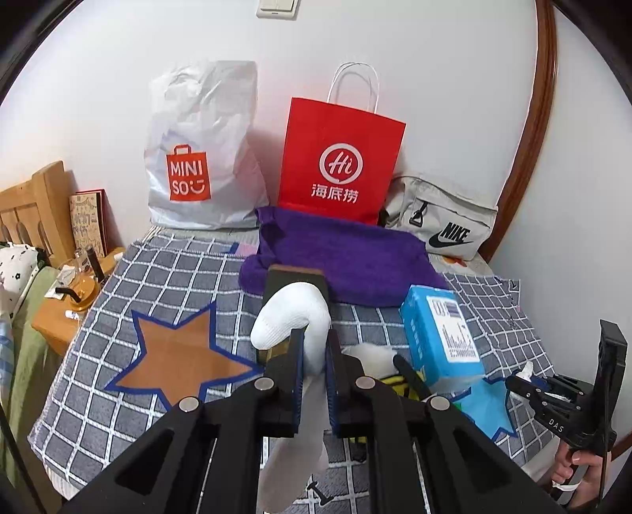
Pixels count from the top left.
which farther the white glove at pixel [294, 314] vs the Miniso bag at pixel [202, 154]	the Miniso bag
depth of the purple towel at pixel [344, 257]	0.467 m
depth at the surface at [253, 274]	0.338 m
